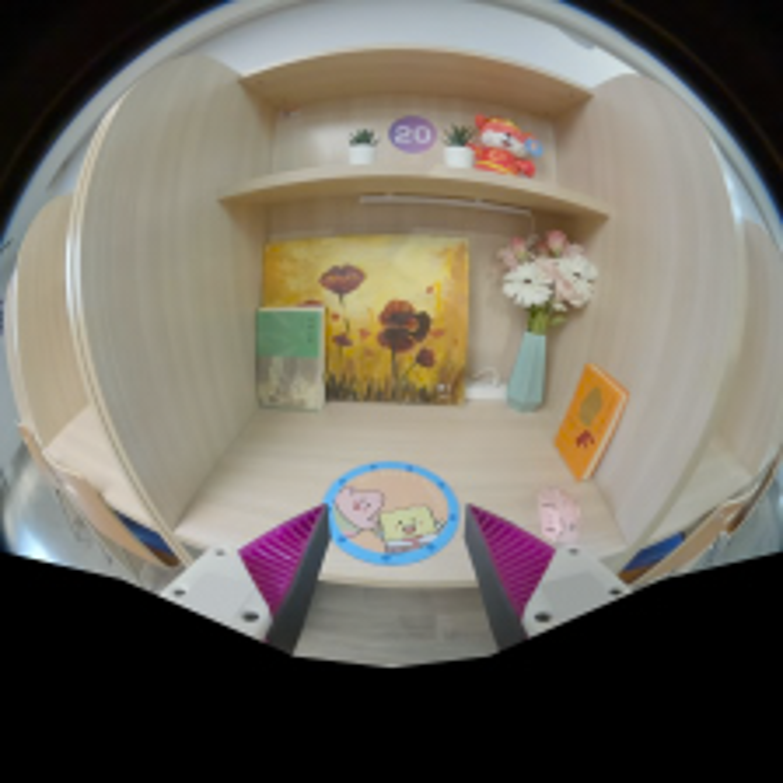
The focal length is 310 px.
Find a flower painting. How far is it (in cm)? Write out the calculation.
Position in the image: (365, 316)
Endpoints: (365, 235), (365, 400)
Apparent span = 400 - 235 = 165 px
Physical span ~ 39.4 cm
Depth = focal length * physical span / apparent span = 310 * 39.4 / 165 = 74.0 cm
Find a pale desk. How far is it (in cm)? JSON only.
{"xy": [246, 491], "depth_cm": 47.6}
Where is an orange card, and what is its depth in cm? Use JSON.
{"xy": [588, 421], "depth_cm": 47.6}
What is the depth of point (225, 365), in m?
0.56
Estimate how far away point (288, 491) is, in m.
0.48
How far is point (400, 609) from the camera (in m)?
0.92
